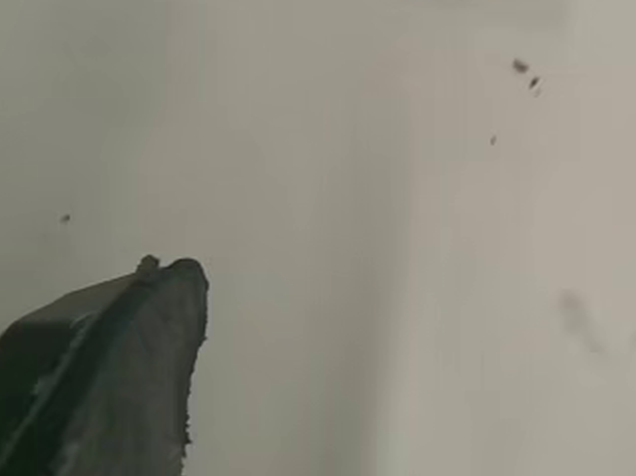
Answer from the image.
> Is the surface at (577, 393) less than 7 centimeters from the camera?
no
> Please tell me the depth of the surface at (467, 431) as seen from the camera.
roughly 15.8 centimeters
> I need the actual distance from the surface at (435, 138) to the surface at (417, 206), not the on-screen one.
roughly 2.0 centimeters
